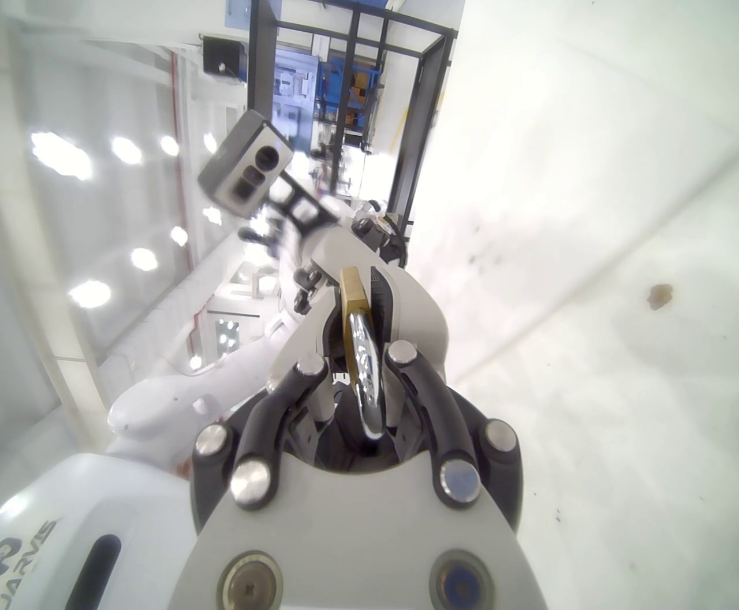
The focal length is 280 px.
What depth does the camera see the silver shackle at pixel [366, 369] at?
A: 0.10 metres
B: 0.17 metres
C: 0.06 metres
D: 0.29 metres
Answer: A
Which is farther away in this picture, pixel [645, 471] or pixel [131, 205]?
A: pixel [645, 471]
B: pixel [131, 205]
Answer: B
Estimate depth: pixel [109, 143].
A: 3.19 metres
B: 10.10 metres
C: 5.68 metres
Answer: A
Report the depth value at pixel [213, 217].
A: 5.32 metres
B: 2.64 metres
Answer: A
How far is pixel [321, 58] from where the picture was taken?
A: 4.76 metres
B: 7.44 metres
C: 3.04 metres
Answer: C
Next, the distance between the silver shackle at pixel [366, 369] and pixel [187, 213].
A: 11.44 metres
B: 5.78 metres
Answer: B
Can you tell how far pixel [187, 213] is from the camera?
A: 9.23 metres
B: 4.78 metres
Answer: B
